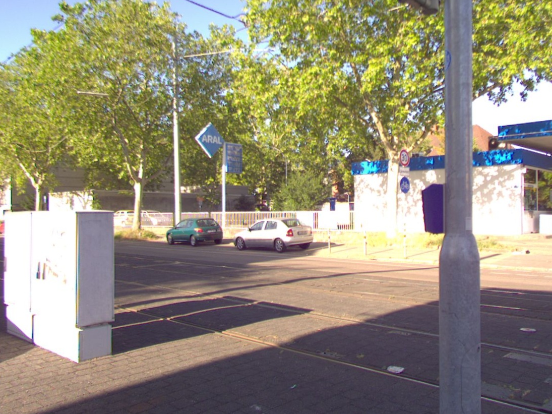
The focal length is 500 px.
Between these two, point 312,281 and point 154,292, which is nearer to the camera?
point 154,292

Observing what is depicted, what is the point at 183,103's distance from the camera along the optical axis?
3607 cm

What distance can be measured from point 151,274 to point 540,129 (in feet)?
57.5

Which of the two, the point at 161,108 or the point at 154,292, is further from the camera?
the point at 161,108

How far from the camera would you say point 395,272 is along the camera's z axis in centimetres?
1247

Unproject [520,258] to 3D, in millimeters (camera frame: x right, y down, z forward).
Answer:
(7952, 1634, 15676)

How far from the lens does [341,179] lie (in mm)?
63085

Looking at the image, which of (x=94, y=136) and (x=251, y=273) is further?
(x=94, y=136)

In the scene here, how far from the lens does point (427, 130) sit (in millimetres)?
19271

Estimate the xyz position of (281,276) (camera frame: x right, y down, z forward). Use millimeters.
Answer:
(136, 1533, 11559)

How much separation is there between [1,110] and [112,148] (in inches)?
462

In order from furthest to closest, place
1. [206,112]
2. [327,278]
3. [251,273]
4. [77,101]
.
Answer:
[206,112]
[77,101]
[251,273]
[327,278]

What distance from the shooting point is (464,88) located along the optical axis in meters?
1.80

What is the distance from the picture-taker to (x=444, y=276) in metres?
11.4

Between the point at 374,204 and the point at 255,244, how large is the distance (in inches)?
329

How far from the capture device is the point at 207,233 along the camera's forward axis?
85.5 ft

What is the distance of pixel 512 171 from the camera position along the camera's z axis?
72.2 ft

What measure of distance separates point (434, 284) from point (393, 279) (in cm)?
107

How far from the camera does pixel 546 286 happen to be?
360 inches

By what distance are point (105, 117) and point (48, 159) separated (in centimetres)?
1031

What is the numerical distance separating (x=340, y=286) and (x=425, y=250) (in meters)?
10.9

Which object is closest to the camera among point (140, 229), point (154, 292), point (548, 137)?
point (154, 292)

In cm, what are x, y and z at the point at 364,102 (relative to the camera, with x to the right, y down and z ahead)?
(400, -456, 2231)
